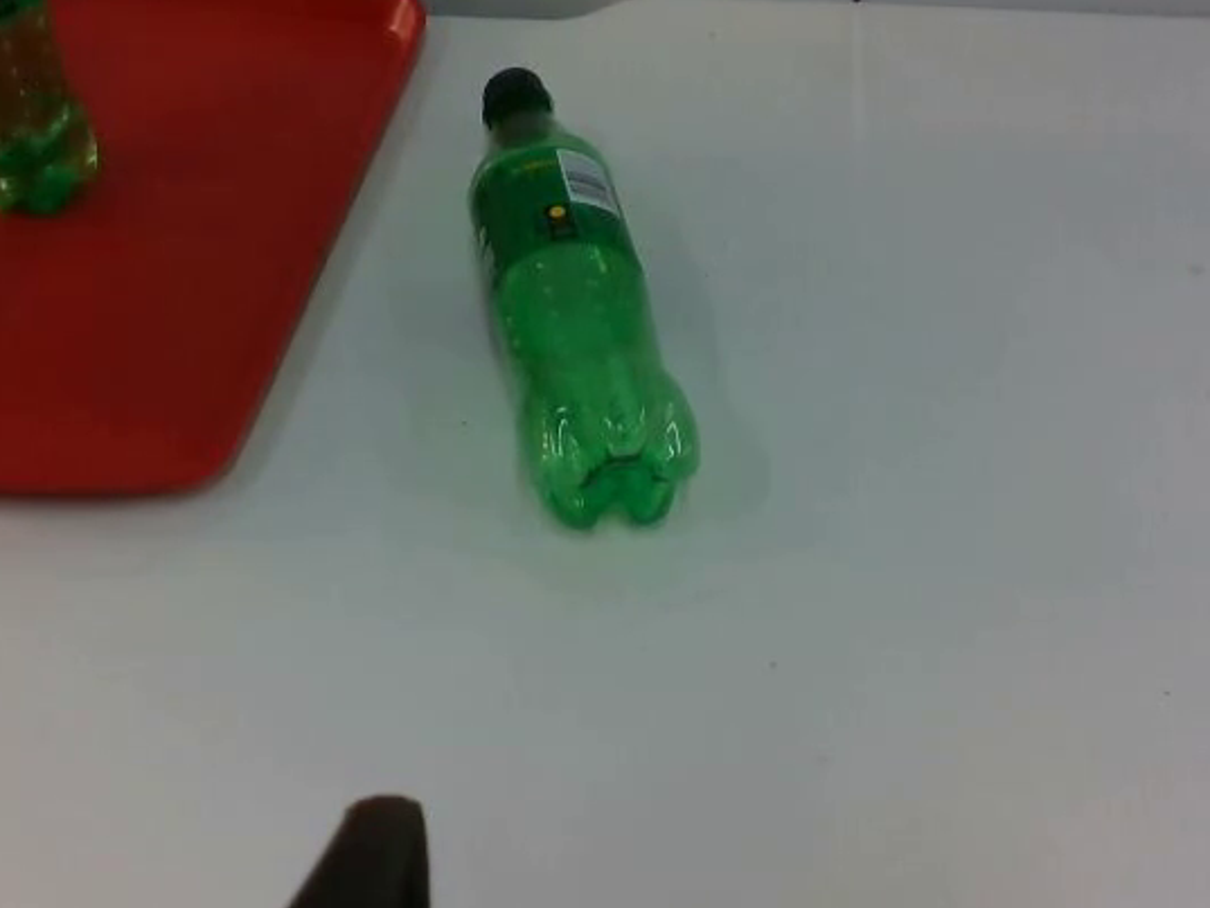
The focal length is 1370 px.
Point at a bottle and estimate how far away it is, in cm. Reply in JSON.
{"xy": [607, 420], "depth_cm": 46.5}
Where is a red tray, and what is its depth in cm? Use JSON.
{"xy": [91, 350], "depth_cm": 55.8}
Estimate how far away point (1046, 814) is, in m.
0.418
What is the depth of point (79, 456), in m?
0.520
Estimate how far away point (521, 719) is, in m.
0.445
